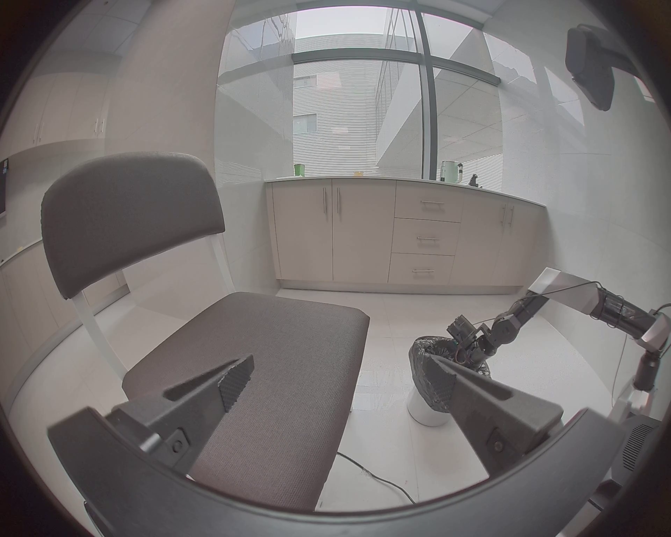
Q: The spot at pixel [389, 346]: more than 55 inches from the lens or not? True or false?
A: False
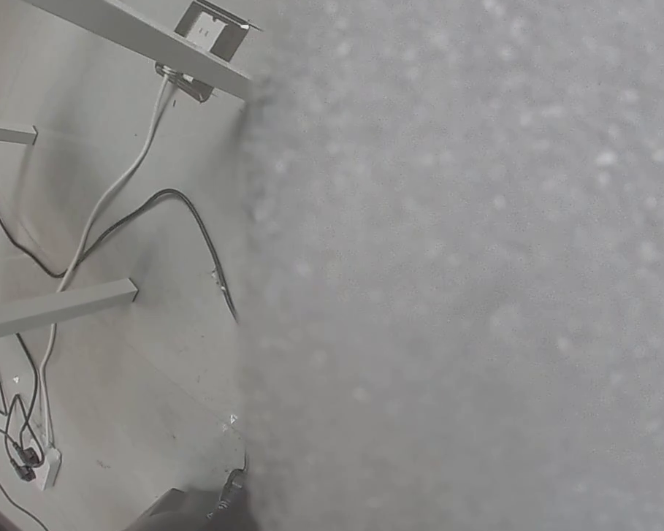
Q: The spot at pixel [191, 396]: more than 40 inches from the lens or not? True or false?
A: False
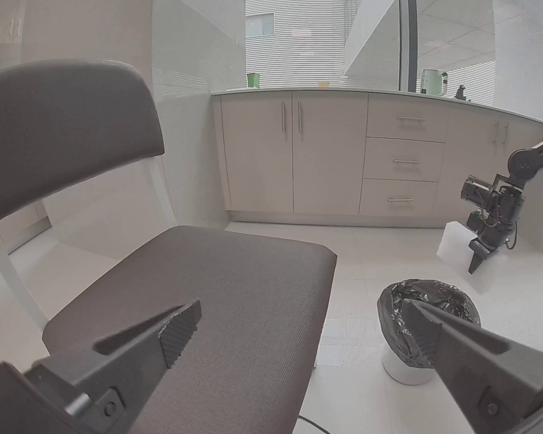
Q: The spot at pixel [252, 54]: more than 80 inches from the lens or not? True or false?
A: False
